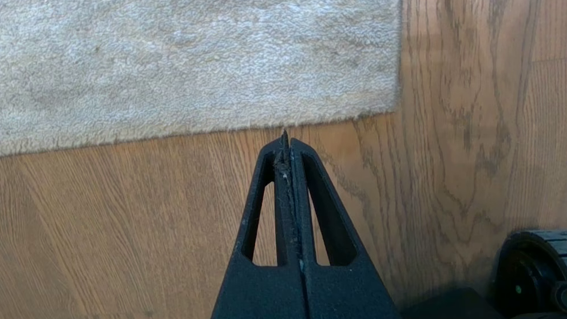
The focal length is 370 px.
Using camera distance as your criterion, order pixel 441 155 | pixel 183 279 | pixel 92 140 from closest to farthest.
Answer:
pixel 92 140 < pixel 441 155 < pixel 183 279

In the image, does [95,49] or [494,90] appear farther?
[494,90]

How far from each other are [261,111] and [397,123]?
17.1 cm

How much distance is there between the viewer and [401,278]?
55.7 centimetres

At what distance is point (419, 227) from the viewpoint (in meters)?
0.526

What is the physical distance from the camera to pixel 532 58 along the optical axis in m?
0.446

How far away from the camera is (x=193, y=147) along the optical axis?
468 mm

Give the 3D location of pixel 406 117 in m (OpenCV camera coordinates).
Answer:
(0.149, -0.051, 0.467)

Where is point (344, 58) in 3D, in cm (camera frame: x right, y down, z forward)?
(6.5, -10.9, 41.3)

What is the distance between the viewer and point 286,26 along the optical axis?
40.4 centimetres

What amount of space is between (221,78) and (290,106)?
3.43 inches

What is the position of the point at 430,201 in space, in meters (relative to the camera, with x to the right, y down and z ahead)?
(0.196, 0.057, 0.511)

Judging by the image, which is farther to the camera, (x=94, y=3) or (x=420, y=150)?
(x=420, y=150)

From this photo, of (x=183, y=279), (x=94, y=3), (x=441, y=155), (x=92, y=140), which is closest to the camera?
(x=94, y=3)

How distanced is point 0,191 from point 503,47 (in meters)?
0.669

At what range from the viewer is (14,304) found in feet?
1.838

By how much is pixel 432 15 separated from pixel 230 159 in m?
0.287

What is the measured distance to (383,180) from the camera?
0.497 meters

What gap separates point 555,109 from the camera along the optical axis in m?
0.469

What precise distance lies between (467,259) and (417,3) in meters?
0.360

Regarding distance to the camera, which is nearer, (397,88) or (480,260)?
(397,88)

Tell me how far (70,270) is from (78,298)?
5.5 cm

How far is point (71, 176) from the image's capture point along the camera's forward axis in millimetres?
479
